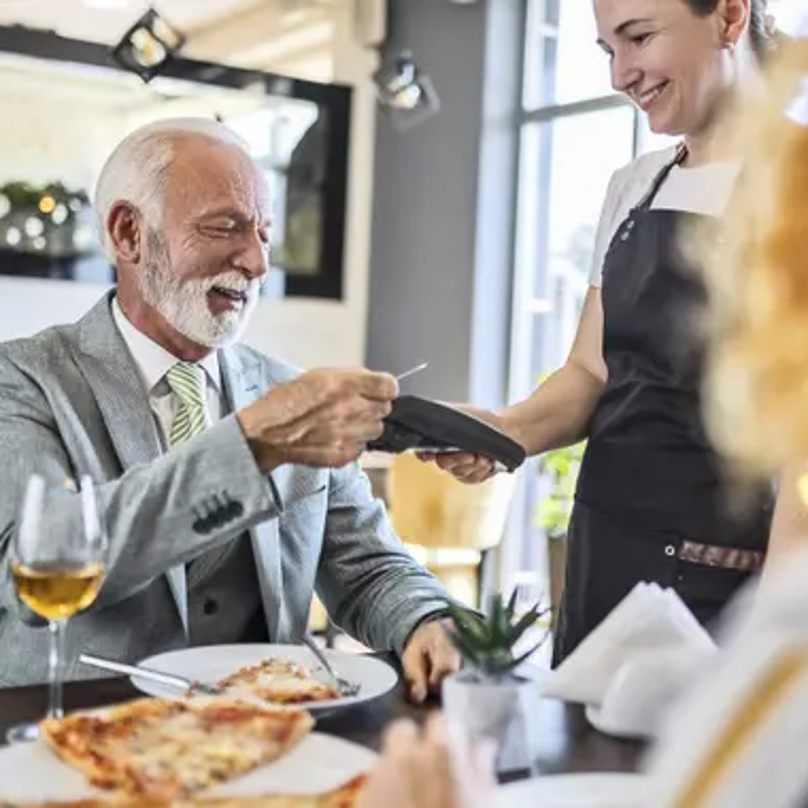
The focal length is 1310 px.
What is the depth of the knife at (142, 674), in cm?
139.7
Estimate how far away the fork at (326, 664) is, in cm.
143.8
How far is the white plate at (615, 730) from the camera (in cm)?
128.7
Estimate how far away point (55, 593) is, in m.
1.271
